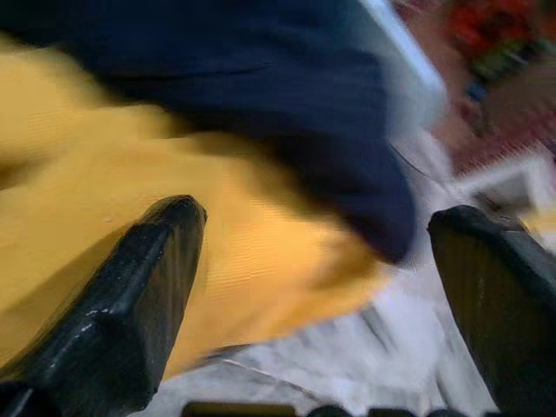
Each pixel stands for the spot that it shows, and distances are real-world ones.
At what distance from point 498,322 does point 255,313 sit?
0.260ft

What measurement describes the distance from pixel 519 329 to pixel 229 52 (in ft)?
0.393

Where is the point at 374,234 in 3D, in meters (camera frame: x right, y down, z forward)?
(0.037, 0.011, 0.137)

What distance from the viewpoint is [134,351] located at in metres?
0.064

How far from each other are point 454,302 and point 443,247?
0.015 metres

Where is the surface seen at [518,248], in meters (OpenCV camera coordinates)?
(0.047, 0.008, 0.069)

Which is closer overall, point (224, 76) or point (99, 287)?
point (99, 287)

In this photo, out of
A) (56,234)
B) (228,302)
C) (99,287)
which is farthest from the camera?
(228,302)

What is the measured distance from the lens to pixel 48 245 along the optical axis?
90 millimetres

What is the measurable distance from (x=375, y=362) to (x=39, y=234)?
1.135 meters

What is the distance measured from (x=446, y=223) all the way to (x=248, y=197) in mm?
60

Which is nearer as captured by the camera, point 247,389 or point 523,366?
point 523,366

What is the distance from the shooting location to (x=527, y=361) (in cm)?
6.5

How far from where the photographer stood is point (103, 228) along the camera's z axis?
9.6 cm

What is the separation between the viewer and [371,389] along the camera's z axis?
1.020m

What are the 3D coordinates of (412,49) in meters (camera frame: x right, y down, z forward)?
(0.131, -0.153, 0.344)

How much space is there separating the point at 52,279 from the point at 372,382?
43.85 inches

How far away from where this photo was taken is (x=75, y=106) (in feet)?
0.346

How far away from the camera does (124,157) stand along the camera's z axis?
10.5cm

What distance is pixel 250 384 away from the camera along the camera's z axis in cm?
82.6

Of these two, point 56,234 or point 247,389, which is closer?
point 56,234

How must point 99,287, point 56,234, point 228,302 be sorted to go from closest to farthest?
1. point 99,287
2. point 56,234
3. point 228,302

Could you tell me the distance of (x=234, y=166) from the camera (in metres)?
0.119
